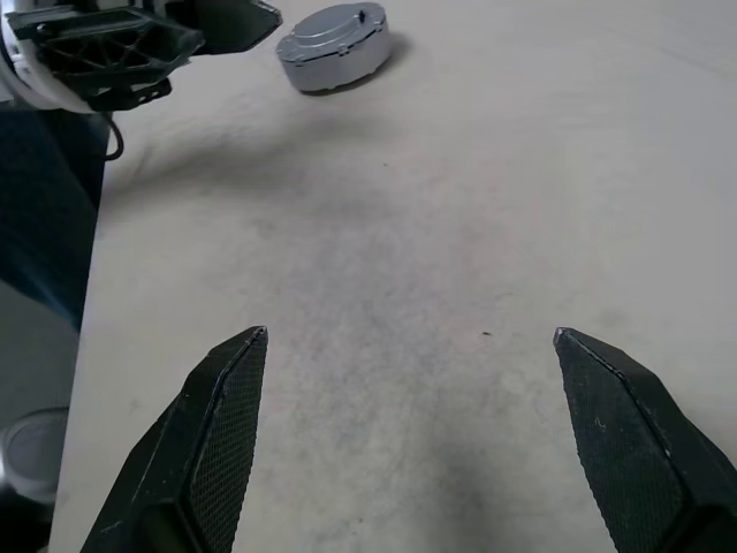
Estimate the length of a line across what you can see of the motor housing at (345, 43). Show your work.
Actual span ≈ 7.8 cm
Endpoints: (281, 65), (388, 29)
Span in the image = √((388 - 281)² + (65 - 29)²) = 113 px
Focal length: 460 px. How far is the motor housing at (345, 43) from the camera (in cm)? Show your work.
Distance = focal length × actual span / span in the image = 460 × 7.8 / 113 = 31.8 cm
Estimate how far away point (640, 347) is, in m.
0.136
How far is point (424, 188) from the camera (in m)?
0.217
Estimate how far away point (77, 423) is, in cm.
19.6
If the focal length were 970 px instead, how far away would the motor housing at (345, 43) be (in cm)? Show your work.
Distance = focal length × actual span / span in the image = 970 × 7.8 / 113 = 67.0 cm
